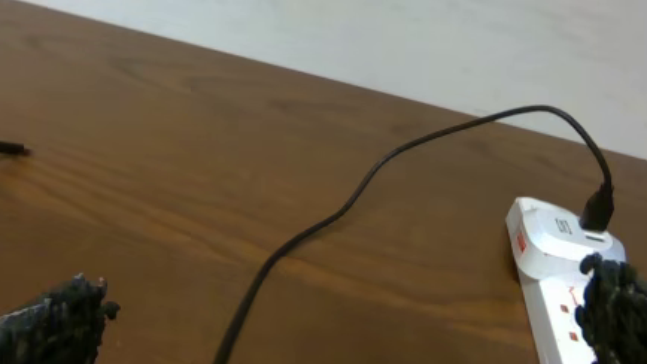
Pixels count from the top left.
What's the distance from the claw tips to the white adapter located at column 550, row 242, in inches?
11.0 in in a straight line.
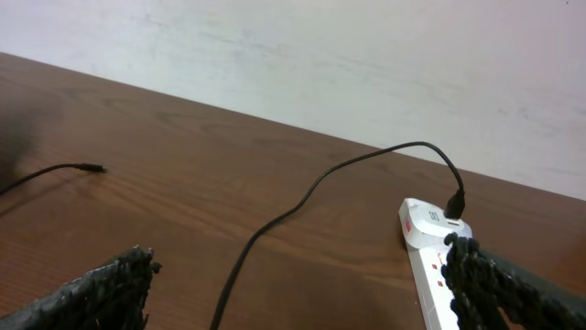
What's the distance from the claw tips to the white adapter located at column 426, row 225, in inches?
11.0 in in a straight line.
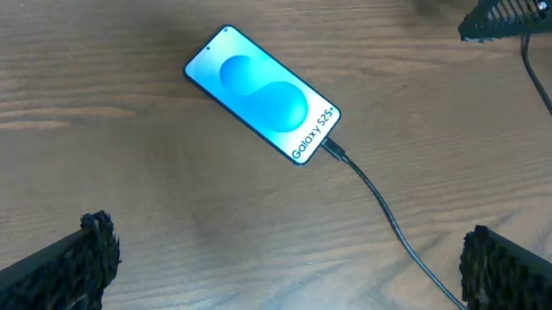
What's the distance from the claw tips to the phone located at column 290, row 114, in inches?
11.0 in in a straight line.
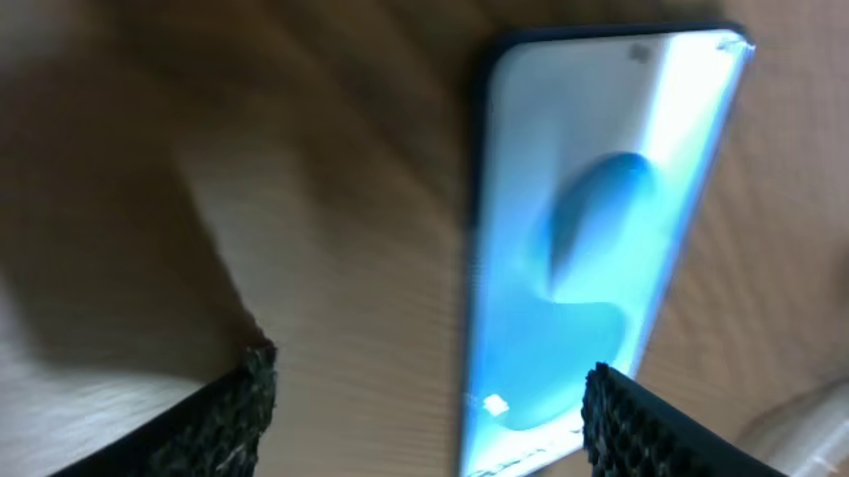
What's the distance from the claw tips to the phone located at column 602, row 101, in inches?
2.9 in in a straight line.
